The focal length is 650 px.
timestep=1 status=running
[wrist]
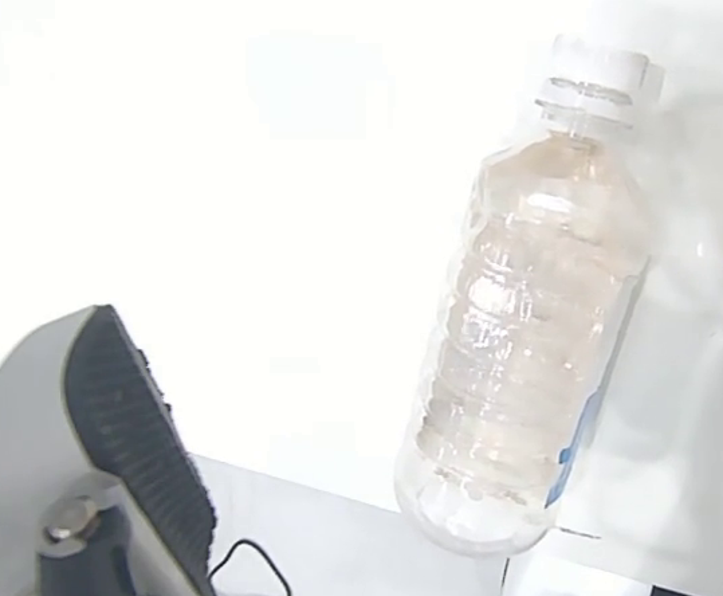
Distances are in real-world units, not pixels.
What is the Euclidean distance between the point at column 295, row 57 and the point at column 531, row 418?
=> 16.7 cm
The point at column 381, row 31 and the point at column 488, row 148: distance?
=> 5.9 cm
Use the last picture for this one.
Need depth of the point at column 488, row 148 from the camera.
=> 24.3 cm
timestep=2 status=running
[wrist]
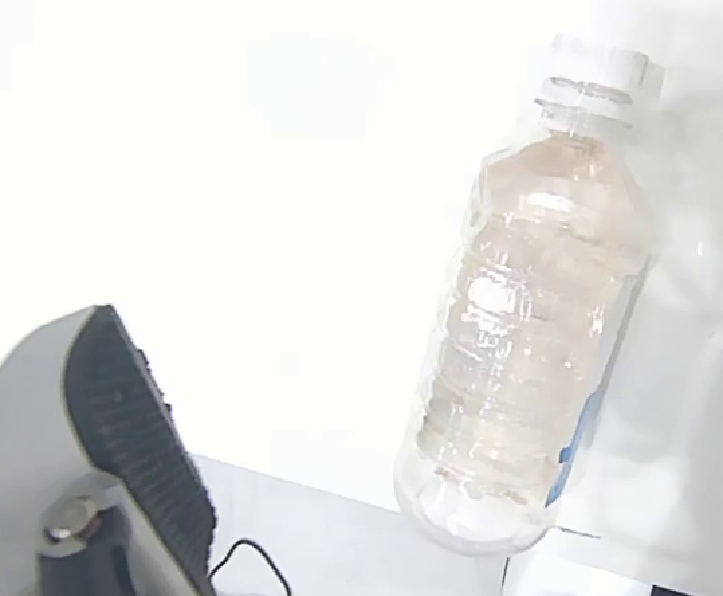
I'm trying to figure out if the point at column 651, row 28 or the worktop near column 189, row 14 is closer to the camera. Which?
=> the point at column 651, row 28
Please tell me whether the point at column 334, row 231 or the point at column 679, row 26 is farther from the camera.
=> the point at column 334, row 231
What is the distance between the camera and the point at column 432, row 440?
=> 22.4 cm
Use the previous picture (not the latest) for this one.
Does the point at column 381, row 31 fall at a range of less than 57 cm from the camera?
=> yes
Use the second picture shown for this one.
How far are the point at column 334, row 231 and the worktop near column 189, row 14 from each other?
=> 10.4 cm
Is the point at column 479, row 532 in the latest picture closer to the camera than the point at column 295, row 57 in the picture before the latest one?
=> yes
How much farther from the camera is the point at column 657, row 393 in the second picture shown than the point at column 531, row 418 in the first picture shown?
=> 3.6 cm
